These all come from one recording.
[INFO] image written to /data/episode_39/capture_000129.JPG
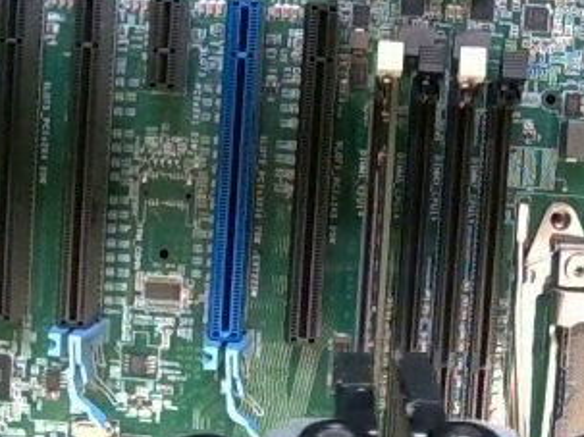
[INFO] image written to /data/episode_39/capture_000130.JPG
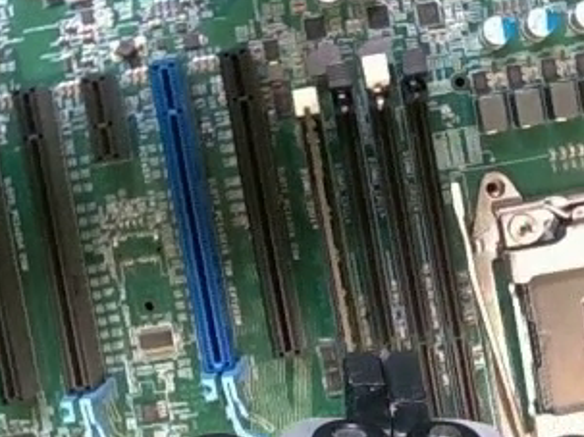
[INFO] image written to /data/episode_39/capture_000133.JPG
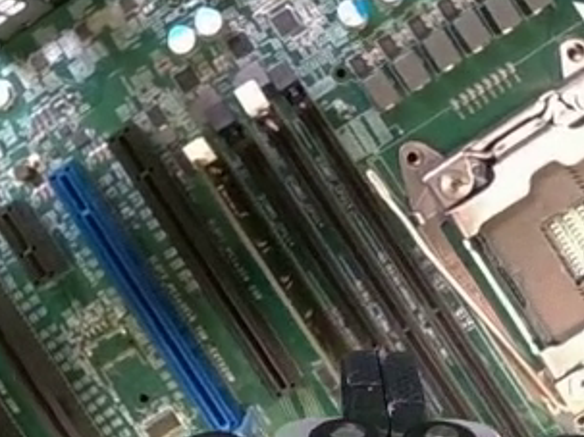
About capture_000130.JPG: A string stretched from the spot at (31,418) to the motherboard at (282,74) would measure 12.8 centimeters.
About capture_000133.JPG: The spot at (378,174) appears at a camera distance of 22.1 centimeters.
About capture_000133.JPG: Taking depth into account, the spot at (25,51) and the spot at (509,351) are 16.7 centimeters apart.
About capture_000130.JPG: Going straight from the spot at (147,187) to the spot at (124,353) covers 5.0 centimeters.
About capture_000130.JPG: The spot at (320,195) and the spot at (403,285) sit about 3.5 centimeters from each other.
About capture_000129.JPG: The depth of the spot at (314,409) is 21.2 centimeters.
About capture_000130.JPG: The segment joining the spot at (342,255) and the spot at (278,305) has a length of 2.3 centimeters.
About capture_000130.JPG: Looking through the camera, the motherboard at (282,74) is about 22.0 centimeters away.
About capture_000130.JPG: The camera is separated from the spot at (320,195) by 22.0 centimeters.
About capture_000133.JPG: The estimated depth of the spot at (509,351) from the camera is 21.8 centimeters.
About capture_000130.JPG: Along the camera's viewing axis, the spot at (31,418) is 23.5 centimeters out.
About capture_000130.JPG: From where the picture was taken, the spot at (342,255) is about 22.2 centimeters away.
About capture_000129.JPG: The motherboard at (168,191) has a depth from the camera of 20.9 centimeters.
